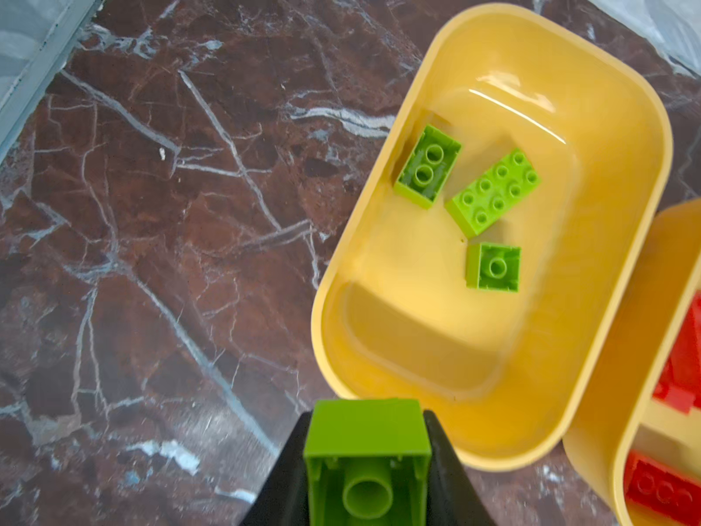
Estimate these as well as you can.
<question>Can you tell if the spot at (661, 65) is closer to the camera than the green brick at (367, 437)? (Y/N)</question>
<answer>N</answer>
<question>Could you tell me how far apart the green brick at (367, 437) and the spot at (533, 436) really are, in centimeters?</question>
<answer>Roughly 15.3 centimeters.</answer>
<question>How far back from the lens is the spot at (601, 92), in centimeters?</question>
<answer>18.5 centimeters or so.</answer>
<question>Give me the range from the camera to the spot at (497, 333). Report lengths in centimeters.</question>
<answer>The depth is 22.6 centimeters.</answer>
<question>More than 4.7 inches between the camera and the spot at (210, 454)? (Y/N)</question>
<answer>Y</answer>
